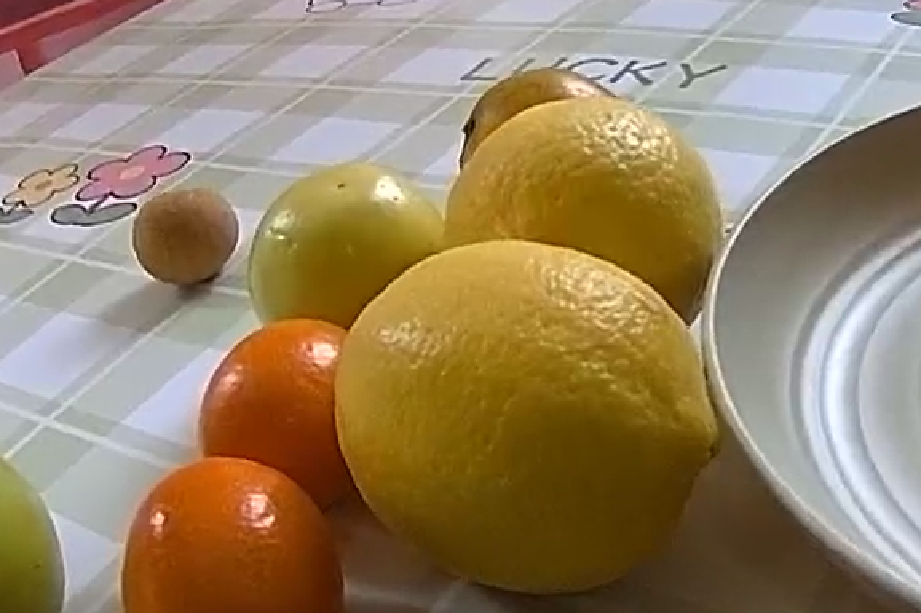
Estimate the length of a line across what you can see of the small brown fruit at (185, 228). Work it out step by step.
Physical size ≈ 2.7 cm
Opposite edges: (185, 187), (185, 288)
Size in the image = 288 - 187 = 101 px
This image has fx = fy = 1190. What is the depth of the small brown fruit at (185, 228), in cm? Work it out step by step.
Distance = focal length · physical size / size in the image = 1190 · 2.7 / 101 = 31.8 cm
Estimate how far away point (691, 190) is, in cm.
22.2
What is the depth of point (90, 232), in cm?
35.2
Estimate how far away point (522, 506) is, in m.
0.175
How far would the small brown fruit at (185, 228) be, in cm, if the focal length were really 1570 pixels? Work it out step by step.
Distance = focal length · physical size / size in the image = 1570 · 2.7 / 101 = 42.0 cm
